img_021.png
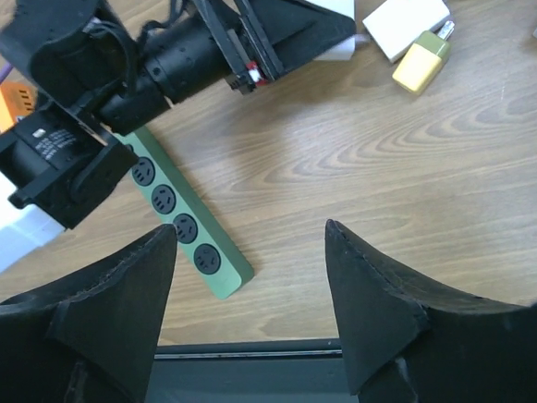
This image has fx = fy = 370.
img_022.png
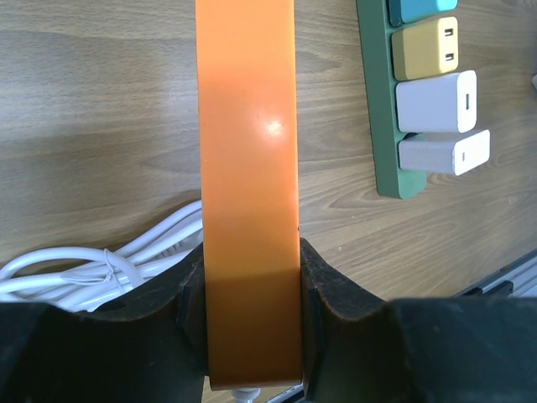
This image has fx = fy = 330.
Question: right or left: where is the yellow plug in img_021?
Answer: right

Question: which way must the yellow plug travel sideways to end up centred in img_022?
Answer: left

